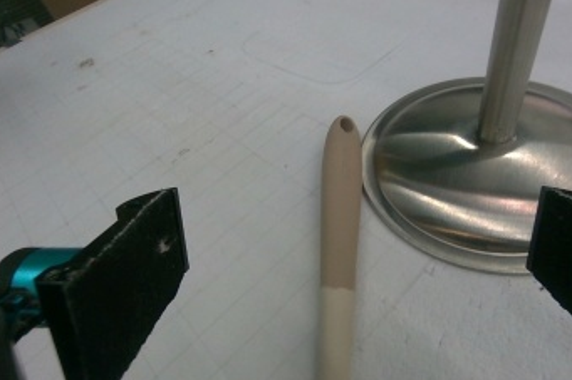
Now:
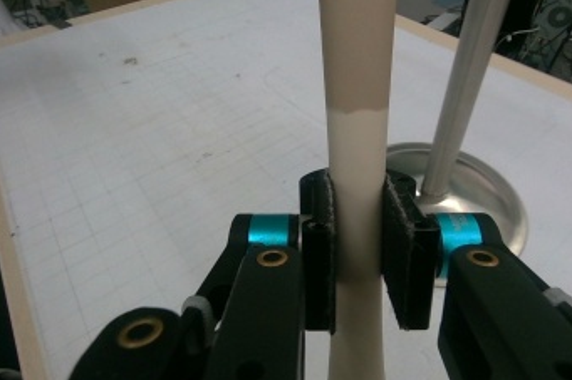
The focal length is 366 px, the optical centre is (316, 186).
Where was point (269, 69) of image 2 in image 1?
[246, 36]
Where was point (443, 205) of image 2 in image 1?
[513, 153]
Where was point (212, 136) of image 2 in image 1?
[187, 127]
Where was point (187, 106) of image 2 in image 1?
[154, 98]
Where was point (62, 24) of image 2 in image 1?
[13, 42]
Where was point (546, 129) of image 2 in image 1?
out of view
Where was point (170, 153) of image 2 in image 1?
[138, 158]
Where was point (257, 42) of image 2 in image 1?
[228, 11]
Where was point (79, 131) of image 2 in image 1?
[30, 154]
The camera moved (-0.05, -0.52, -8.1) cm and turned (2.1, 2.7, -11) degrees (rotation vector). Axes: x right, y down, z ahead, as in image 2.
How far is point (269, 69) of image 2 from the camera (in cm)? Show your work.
Same point in image 1: (246, 36)
Lens distortion: small
Without the rotation = (246, 36) rotated by (-2.1, -2.7, 11) degrees = (258, 38)
Disparity in y = 38 - 69 = -31 px
Pixels from centre = 38 - 186 = -148 px
Depth = (focal length * move down - pixels from centre * move ahead) / disparity = (366 * (-0.52) - (-148) * (-8.1)) / (-31) = (-190.32 - 1198.8) / (-31) = -1389.12 / (-31) = 44.8 cm
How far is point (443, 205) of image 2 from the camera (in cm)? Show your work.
Same point in image 1: (513, 153)
Lens distortion: small
Without the rotation = (513, 153) rotated by (-2.1, -2.7, 11) degrees = (493, 203)
Disparity in x = 493 - 443 = 50 px
Pixels from centre = 493 - 316 = 177 px
Depth = (focal length * move right - pixels from centre * move ahead) / disparity = (366 * (-0.05) - 177 * (-8.1)) / 50 = (-18.3 - (-1433.7)) / 50 = 1415.4 / 50 = 28.3 cm
